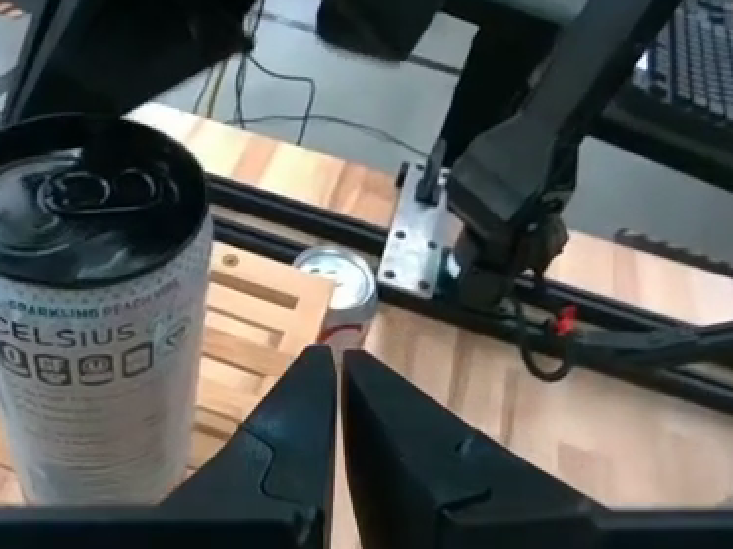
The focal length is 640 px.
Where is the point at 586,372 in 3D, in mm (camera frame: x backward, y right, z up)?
(-568, 182, -83)

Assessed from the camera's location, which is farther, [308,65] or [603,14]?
[308,65]

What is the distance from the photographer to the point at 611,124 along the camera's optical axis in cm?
77.5

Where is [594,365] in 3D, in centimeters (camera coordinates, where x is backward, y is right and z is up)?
(-56.7, 18.8, -7.6)

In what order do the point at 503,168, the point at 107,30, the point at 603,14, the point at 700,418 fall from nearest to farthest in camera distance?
1. the point at 107,30
2. the point at 603,14
3. the point at 503,168
4. the point at 700,418

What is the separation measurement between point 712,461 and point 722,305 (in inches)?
7.50

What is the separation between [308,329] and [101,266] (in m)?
0.203

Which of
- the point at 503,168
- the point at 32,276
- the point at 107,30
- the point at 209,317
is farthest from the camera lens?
the point at 503,168

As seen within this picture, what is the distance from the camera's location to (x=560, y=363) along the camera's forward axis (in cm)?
56.7

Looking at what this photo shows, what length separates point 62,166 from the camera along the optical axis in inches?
5.14

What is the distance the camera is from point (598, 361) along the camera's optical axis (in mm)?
562

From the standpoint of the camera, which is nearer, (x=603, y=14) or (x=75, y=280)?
(x=75, y=280)

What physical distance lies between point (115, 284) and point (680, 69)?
823 mm

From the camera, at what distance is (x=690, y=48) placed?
84.8 cm

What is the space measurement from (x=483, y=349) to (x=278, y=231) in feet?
0.689

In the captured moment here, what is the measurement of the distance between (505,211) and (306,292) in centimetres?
20.1

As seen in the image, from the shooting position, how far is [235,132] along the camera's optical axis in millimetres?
684

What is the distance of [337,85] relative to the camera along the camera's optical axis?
8.142 ft

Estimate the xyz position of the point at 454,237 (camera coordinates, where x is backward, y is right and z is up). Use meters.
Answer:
(-0.615, 0.080, 0.035)

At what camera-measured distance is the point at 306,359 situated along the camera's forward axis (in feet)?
0.328

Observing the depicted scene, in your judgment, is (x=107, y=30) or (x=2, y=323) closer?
(x=2, y=323)

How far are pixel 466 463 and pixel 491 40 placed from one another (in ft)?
2.580

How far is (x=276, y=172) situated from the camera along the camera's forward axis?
651mm
